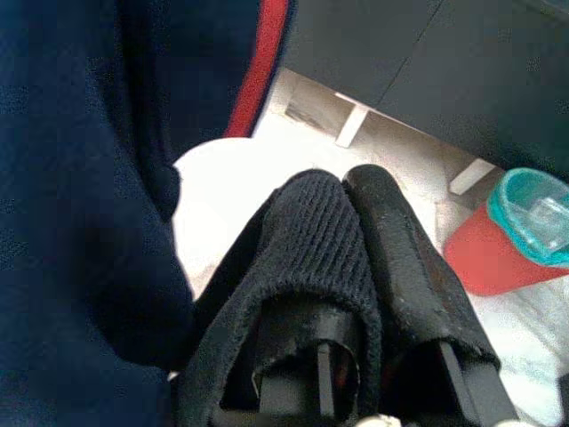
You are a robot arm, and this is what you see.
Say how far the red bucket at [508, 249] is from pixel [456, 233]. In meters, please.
approximately 0.156m
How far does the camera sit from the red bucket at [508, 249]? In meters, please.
approximately 0.763m
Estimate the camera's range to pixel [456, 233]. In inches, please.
approximately 35.9in
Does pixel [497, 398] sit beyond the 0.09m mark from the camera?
no
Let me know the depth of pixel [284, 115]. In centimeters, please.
approximately 106.5cm
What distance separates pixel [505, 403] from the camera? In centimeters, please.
approximately 6.1cm
